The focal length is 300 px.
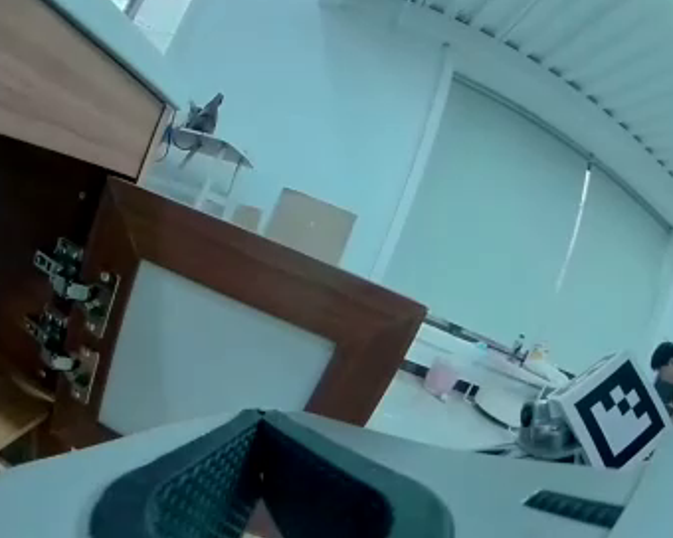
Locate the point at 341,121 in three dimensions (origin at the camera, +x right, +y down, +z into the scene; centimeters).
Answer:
(7.4, -114.4, 222.4)

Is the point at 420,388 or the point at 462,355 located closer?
the point at 420,388

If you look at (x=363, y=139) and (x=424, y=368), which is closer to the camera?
(x=363, y=139)

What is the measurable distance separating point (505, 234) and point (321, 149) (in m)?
1.781

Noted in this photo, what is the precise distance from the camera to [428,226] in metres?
2.547

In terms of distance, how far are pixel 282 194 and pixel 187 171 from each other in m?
0.731

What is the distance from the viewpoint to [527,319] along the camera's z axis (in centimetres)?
277.5

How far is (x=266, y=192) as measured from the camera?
2.215m

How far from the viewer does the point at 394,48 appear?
2.207m

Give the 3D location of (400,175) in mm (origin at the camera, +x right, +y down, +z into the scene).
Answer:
(515, -723, 2323)

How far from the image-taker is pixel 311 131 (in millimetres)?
2205

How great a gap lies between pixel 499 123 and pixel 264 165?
7.025 ft

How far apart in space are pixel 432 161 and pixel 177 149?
202.3 cm

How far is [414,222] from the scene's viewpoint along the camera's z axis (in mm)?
2527

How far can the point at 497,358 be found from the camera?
8.185 ft

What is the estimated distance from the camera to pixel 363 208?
231.8 cm

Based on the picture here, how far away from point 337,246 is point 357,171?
601mm

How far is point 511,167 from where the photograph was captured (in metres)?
2.585

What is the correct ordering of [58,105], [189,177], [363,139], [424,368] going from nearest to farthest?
[58,105] < [189,177] < [363,139] < [424,368]

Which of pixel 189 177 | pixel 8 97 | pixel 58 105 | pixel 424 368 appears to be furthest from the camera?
pixel 424 368

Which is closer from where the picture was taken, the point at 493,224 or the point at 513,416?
the point at 513,416

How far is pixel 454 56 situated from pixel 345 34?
96.1cm

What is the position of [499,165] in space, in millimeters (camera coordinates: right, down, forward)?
(1483, -898, 2567)
